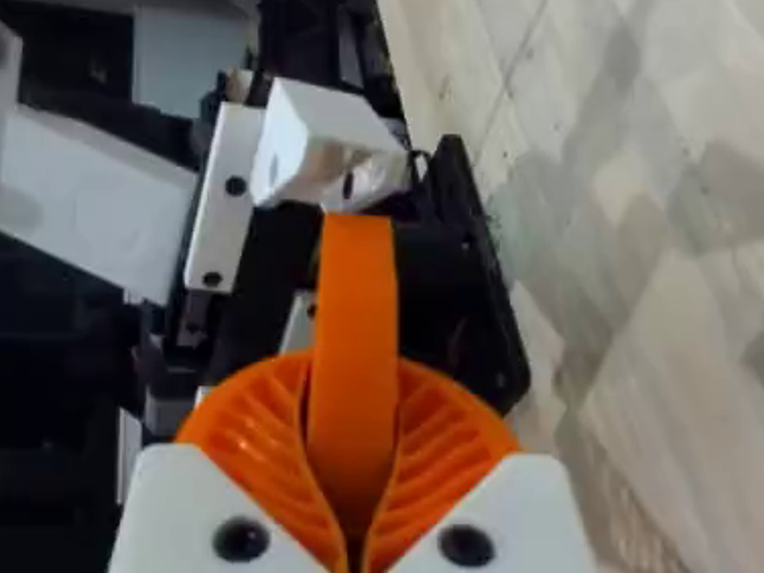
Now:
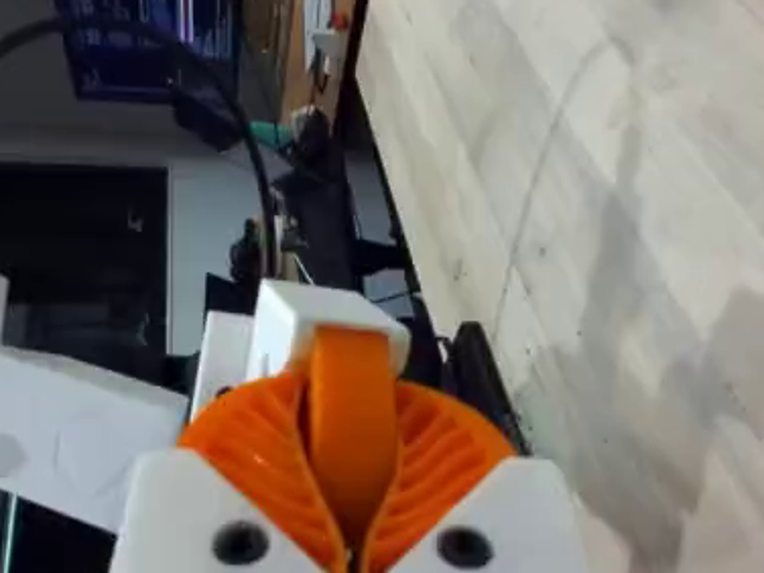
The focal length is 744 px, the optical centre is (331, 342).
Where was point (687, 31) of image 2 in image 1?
out of view
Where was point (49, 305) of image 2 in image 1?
hidden
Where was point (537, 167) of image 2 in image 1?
out of view
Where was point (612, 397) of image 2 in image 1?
[584, 182]
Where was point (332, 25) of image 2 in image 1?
out of view
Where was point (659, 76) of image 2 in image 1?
out of view
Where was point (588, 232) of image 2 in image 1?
[577, 29]
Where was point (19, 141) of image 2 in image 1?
out of view
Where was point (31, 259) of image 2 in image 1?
out of view
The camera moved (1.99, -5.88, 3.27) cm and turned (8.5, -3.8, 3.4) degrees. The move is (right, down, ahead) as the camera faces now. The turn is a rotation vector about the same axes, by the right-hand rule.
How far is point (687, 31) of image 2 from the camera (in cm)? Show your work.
Match in image 1: out of view, so can't triangulate
Depth ≈ 29.5 cm
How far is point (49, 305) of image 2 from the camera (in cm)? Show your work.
Match in image 1: hidden, so can't triangulate
Depth ≈ 234.0 cm
